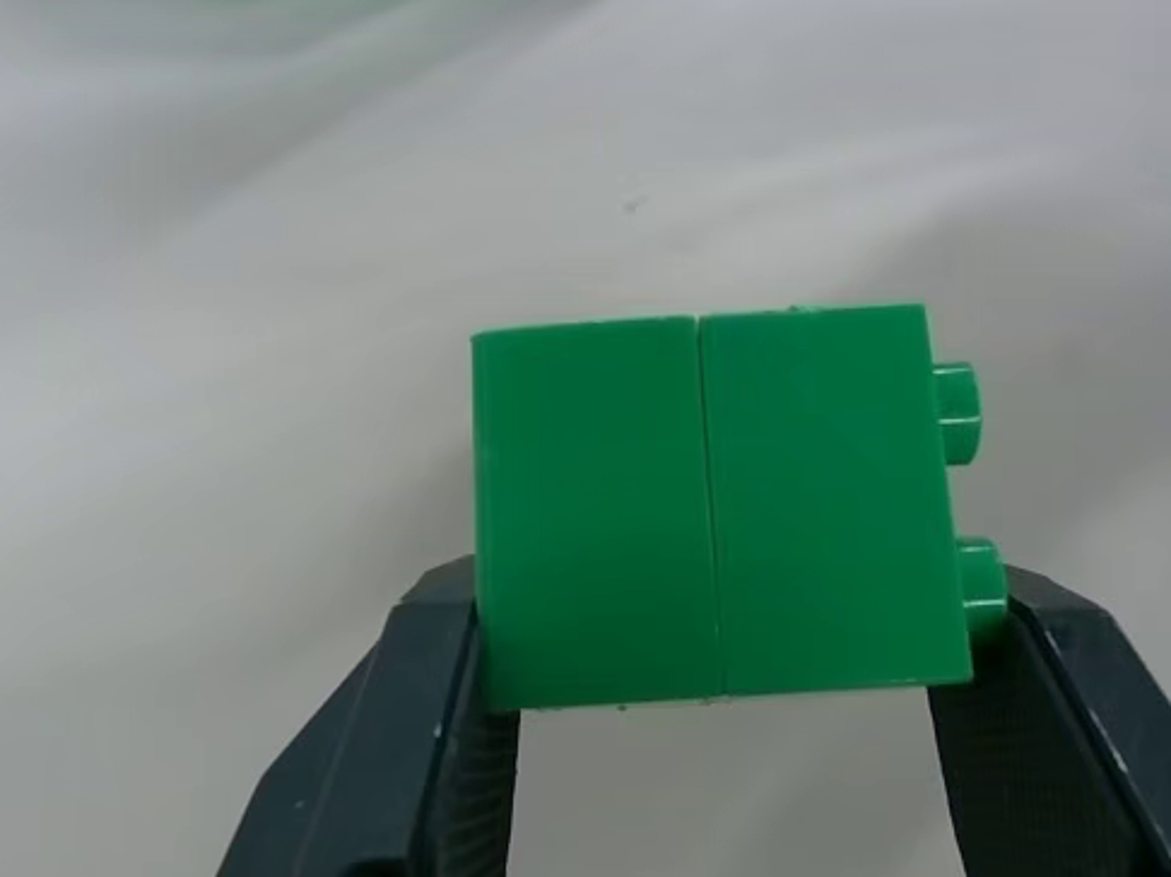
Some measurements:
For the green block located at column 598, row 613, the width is 1.9 cm.
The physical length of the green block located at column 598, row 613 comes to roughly 3.2 cm.
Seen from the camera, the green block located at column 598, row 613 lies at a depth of 7.7 cm.
